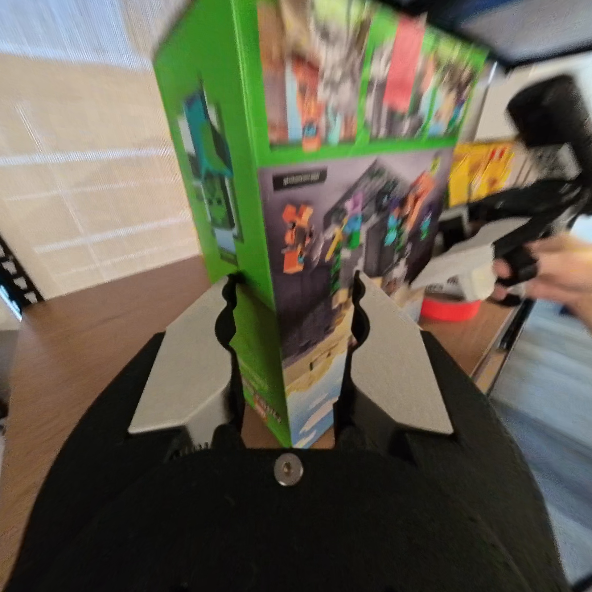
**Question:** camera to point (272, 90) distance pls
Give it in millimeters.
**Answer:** Estimated at 87 mm.

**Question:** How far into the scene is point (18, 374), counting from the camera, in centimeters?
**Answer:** 30.3 cm, roughly.

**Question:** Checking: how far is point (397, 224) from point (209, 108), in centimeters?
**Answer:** Roughly 12.4 cm.

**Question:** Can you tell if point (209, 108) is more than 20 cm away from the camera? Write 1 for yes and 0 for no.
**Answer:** 0

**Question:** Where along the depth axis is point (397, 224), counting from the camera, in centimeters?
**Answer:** About 16.5 cm from the camera.

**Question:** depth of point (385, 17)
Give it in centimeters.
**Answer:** Somewhere near 10.4 cm.

